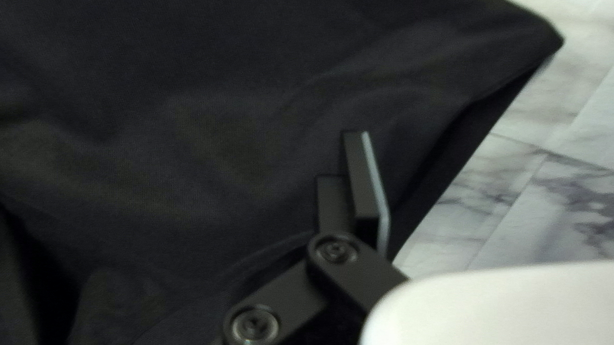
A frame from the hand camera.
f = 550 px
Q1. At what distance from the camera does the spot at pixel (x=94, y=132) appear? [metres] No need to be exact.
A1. Roughly 0.24 m.

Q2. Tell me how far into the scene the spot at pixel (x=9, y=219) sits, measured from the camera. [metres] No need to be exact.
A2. 0.27 m or so.

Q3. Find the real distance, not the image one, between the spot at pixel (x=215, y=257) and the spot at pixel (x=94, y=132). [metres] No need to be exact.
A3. Around 0.08 m.

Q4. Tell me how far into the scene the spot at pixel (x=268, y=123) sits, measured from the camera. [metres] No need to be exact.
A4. It's about 0.23 m away.

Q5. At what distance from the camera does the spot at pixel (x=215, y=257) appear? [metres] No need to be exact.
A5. Its depth is about 0.27 m.

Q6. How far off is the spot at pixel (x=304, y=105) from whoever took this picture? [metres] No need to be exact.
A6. Roughly 0.23 m.

